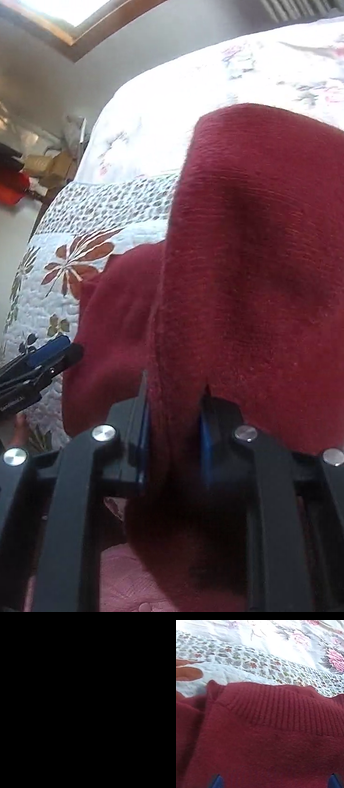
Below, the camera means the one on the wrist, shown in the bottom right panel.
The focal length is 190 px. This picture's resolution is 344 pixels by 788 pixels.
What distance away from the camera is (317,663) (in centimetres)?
68.4

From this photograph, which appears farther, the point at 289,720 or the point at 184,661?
the point at 184,661

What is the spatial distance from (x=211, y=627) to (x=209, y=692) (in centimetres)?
55.1

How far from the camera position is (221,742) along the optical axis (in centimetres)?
17.1

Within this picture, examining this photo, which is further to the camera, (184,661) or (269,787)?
(184,661)

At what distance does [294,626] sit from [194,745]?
803 mm

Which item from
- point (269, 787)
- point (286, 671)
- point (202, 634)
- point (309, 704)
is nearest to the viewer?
point (269, 787)

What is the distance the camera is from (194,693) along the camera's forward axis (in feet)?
0.71

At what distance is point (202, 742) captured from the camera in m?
0.17

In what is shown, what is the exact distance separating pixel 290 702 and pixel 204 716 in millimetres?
98

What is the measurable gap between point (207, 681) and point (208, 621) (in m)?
0.56

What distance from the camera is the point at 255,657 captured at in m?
0.36

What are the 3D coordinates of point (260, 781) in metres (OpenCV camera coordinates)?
(-0.001, 0.066, 0.154)

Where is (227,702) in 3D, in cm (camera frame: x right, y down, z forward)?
(-3.6, -0.2, 20.3)

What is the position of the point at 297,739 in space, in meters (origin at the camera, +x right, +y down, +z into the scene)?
(0.037, 0.036, 0.185)

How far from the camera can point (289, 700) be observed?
221 mm

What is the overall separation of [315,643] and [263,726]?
0.69 metres

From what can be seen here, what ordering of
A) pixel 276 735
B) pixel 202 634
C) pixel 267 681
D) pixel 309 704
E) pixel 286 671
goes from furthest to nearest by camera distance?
pixel 202 634, pixel 286 671, pixel 267 681, pixel 309 704, pixel 276 735

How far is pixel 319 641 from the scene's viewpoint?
0.78 meters

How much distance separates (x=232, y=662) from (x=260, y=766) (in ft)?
0.70

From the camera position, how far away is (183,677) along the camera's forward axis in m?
0.23

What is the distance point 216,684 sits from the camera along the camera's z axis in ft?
0.74

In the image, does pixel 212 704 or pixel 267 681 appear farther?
pixel 267 681
